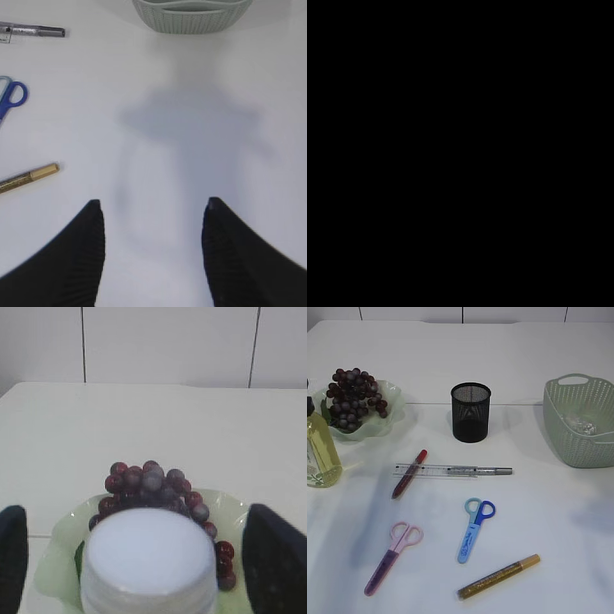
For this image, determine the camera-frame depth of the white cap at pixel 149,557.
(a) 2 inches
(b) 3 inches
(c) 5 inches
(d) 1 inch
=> c
